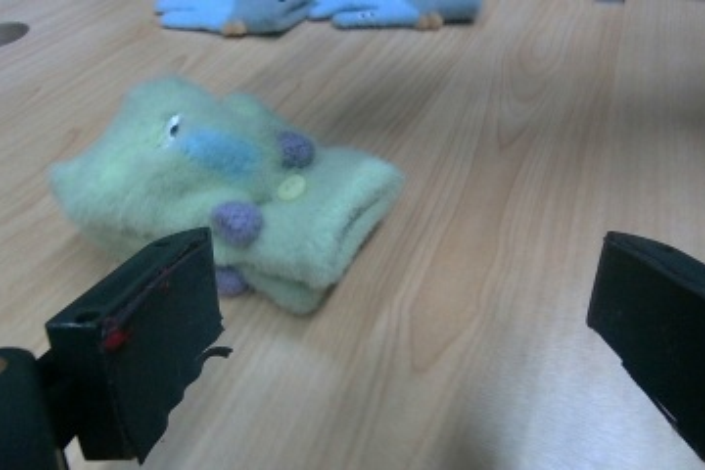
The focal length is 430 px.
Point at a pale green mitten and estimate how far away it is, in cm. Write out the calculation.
Location: (198, 161)
Endpoints: (102, 136), (352, 257)
Span in pixels = √((352 - 102)² + (257 - 136)²) = 278 px
Physical span ≈ 10.0 cm
Distance from the camera = focal length × physical span / span in pixels = 430 × 10.0 / 278 = 15.5 cm
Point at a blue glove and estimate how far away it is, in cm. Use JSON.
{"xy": [212, 20], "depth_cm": 31.4}
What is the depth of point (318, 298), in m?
0.155
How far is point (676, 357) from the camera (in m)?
0.072
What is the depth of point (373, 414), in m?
0.132
